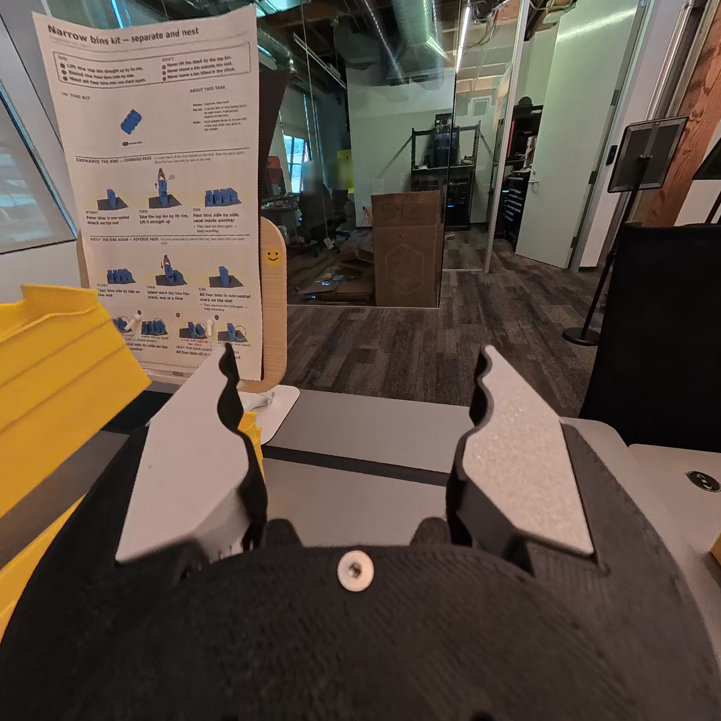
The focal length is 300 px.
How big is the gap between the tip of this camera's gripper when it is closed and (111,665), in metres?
0.129

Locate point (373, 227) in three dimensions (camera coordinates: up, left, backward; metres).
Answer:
(1.122, -0.112, -2.550)

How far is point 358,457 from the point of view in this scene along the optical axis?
1.543 ft

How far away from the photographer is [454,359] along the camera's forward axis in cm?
203.3

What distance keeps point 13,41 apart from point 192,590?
161.06 inches

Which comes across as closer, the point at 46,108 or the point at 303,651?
the point at 303,651

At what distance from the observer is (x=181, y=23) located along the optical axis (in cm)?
36.4

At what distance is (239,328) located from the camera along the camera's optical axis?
0.411m

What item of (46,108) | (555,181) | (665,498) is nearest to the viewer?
(665,498)

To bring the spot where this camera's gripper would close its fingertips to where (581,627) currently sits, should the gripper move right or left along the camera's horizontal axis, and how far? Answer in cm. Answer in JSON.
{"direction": "right", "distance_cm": 3.4}

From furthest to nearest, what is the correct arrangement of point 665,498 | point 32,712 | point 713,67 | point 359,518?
point 713,67, point 665,498, point 359,518, point 32,712

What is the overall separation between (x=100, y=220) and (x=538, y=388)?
1912 millimetres

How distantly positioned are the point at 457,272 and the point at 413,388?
248.9 centimetres

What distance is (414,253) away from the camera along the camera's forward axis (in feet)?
8.460

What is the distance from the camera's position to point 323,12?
4.009 metres

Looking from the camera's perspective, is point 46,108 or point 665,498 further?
point 46,108

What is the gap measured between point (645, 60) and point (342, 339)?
11.361 ft

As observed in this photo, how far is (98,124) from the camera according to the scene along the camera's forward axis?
0.401 m

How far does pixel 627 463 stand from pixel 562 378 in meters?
1.565

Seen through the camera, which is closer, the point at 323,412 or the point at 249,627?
the point at 249,627

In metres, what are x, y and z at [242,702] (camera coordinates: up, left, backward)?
(-0.043, 0.015, -0.038)

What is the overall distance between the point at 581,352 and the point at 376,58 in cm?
582.8

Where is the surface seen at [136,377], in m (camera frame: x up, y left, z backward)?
(-0.016, 0.208, -0.281)

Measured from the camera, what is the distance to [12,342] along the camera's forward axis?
0.203 meters

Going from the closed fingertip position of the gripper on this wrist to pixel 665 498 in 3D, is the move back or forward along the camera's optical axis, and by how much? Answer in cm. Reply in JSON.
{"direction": "forward", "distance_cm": 26.4}

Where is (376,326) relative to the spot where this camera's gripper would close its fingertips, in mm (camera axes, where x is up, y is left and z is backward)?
(273, -139, -2392)

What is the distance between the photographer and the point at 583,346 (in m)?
2.078
